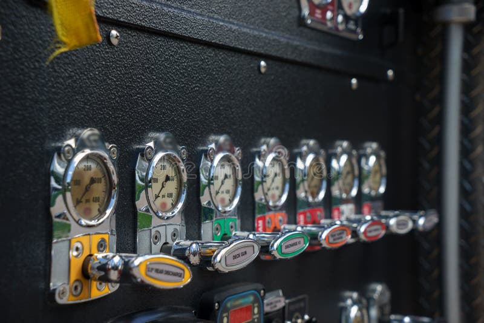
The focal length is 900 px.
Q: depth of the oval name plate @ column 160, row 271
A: I'd estimate 842 mm.
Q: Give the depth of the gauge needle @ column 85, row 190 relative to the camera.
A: Around 891 mm.
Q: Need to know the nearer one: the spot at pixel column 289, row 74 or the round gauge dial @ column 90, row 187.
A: The round gauge dial @ column 90, row 187 is nearer the lens.
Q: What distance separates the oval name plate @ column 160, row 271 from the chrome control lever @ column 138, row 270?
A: 26 mm
